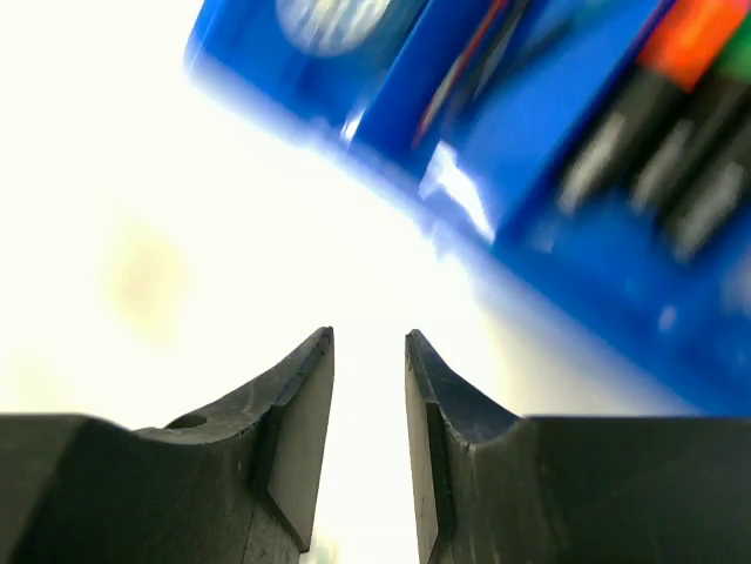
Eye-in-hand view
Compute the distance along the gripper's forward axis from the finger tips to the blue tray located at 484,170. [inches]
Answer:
Approx. 5in
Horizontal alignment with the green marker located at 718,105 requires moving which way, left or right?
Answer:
Right
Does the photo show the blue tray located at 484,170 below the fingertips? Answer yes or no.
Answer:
No
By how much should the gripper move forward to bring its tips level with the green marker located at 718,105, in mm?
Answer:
Approx. 101mm
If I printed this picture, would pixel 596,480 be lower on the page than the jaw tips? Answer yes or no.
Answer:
Yes
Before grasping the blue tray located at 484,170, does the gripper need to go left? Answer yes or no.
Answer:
No
